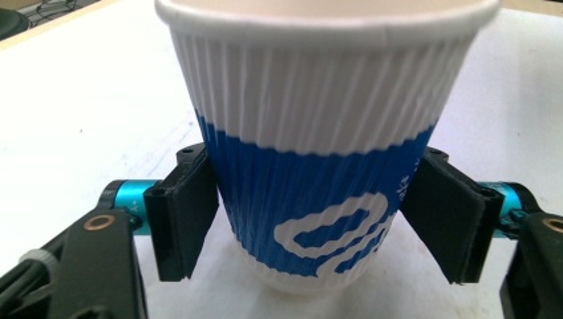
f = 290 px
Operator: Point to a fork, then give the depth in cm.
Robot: not visible
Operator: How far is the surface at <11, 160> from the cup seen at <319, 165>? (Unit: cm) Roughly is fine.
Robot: 19
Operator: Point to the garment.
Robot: not in view
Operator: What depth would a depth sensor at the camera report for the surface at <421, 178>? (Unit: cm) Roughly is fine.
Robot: 8
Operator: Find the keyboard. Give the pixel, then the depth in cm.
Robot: keyboard not visible
